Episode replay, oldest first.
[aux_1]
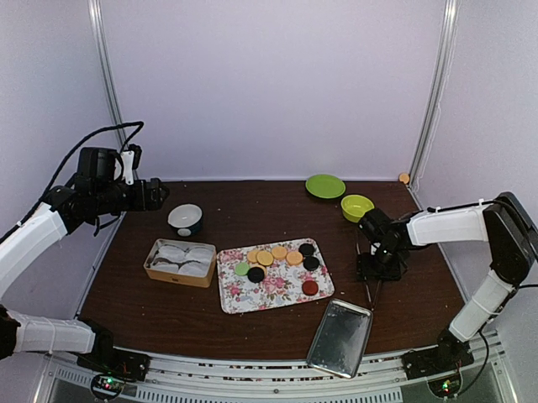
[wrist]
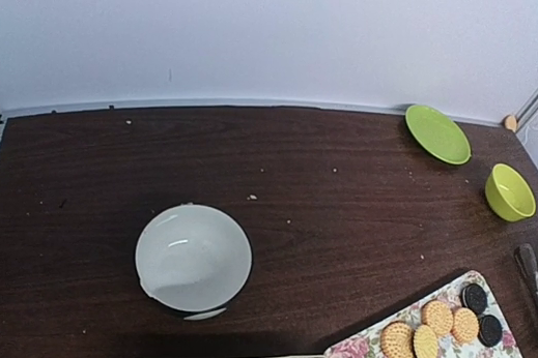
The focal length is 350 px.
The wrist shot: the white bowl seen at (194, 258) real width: 4.4 inches
